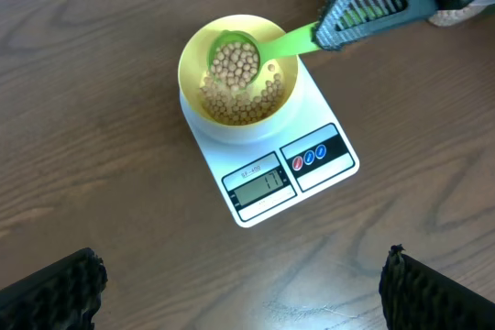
Operator: whats the distance gripper tips -> the bowl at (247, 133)
(A) 211 mm
(B) 411 mm
Robot: (A) 211 mm
Operator: How far forward must the end effector still travel before its fingertips draw level with the white scale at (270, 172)?
(A) 434 mm
(B) 221 mm
Robot: (B) 221 mm
Operator: The white scale: left or right of the hand?
(A) right
(B) left
Robot: (A) right
